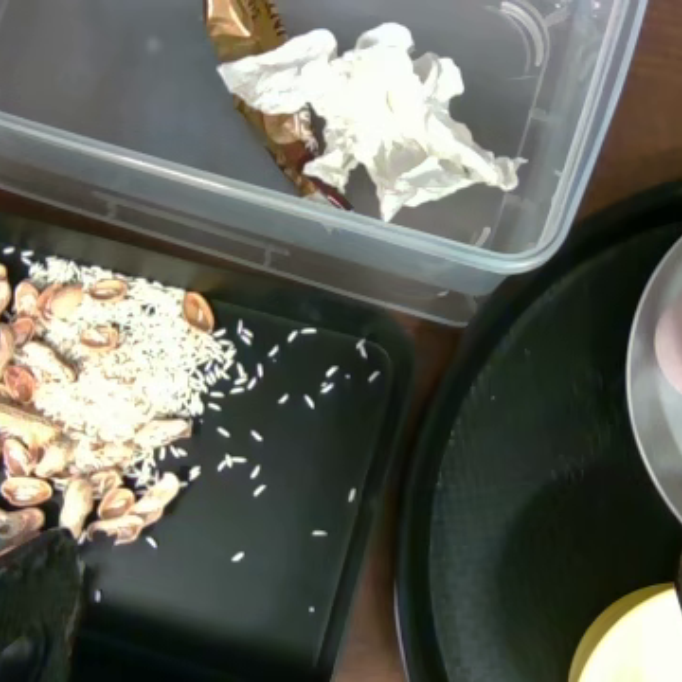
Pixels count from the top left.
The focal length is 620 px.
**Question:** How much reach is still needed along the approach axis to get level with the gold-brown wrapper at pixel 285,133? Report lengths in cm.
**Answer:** 22.8

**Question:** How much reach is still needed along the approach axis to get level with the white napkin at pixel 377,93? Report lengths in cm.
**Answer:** 21.9

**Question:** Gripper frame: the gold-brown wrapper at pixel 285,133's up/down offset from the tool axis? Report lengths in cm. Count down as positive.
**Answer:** -3.4

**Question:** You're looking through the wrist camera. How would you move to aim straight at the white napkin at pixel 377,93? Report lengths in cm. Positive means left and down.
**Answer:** [0.3, -5.2]

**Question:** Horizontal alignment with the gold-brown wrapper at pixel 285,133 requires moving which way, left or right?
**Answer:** left

